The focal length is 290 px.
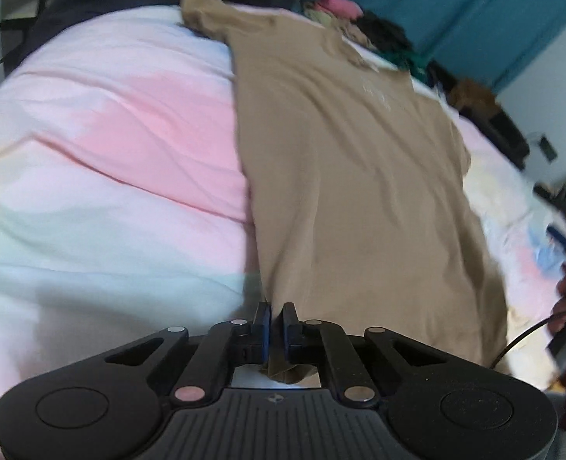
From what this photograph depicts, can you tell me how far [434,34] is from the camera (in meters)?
1.296

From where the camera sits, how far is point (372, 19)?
1.170 metres

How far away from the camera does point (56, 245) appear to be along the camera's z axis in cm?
15.8

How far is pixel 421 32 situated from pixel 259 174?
1781 millimetres

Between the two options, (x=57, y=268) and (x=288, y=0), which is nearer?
(x=57, y=268)

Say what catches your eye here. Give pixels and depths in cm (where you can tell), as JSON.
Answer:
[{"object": "pastel bed", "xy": [99, 145], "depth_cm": 20.6}, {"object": "tan T-shirt", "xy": [351, 171]}]

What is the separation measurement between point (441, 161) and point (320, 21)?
1137 mm

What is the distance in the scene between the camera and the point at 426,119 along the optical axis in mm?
499

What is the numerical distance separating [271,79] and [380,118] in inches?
6.93

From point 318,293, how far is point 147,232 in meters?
0.134

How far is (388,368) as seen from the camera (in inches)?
2.86

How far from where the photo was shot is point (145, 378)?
61 mm

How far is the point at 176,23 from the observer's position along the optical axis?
1.152 feet

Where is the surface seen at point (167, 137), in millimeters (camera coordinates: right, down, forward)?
(-108, -87, 246)

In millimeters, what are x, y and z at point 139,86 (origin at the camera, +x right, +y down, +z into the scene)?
(-153, -156, 256)

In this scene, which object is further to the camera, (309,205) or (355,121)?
(355,121)

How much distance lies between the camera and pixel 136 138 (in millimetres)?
227

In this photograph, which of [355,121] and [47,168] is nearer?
[47,168]
